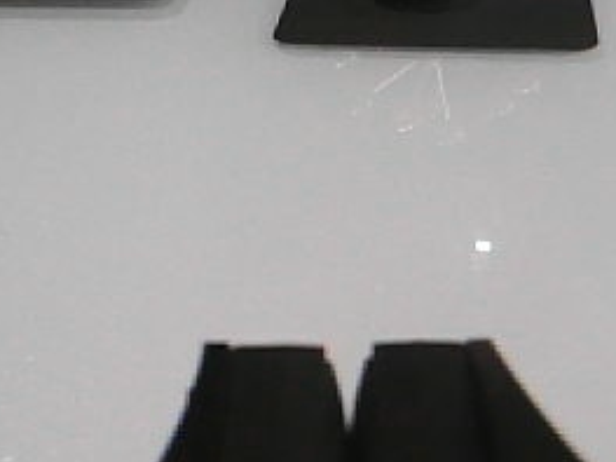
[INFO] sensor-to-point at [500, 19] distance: 23.2 inches
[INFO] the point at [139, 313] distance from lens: 15.9 inches
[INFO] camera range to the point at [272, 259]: 16.8 inches
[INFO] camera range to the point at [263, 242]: 17.2 inches
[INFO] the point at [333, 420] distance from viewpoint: 4.1 inches
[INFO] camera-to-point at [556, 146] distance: 19.1 inches
